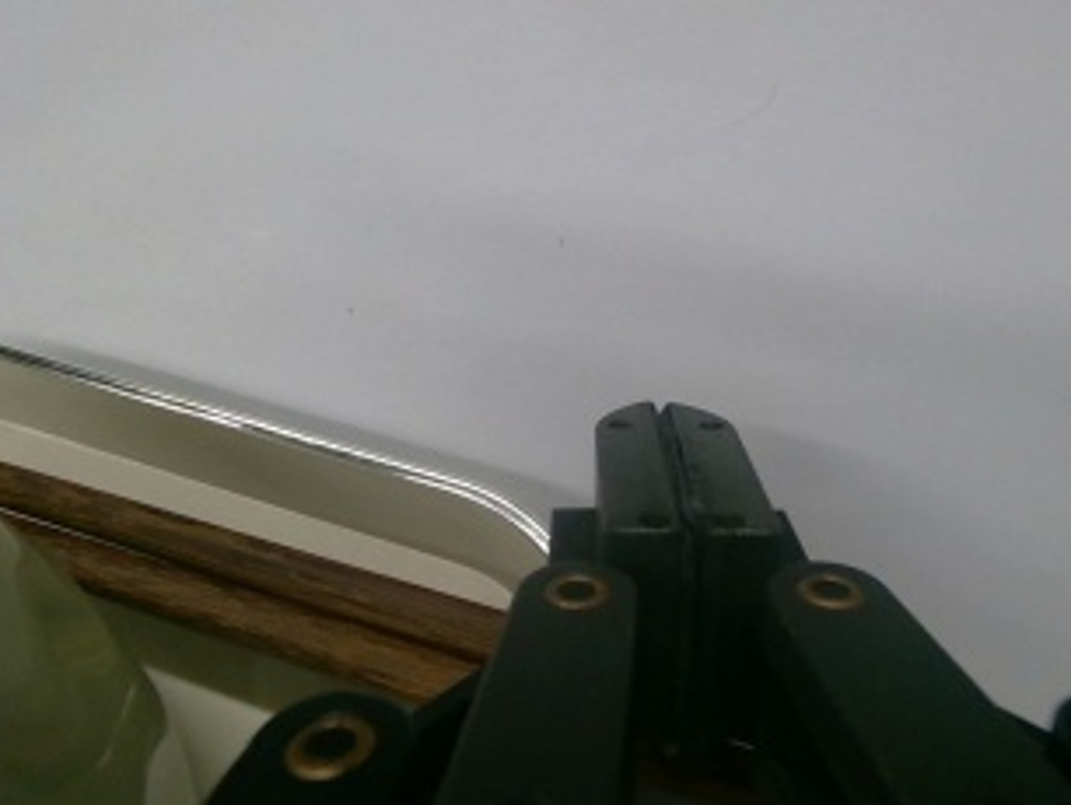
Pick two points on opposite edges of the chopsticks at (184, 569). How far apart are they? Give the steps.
Actual size ~ 1.5 cm
Edge pixels: (171, 616), (199, 522)
Apparent size = sqrt((199 - 171)**2 + (616 - 522)**2) = 98 px
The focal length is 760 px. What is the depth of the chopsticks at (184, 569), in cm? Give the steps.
Depth = focal length * actual size / apparent size = 760 * 1.5 / 98 = 11.6 cm
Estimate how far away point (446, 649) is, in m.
0.092
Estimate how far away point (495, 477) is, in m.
0.128
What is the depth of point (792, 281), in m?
0.139
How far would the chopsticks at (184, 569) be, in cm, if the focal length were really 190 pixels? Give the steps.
Depth = focal length * actual size / apparent size = 190 * 1.5 / 98 = 2.9 cm
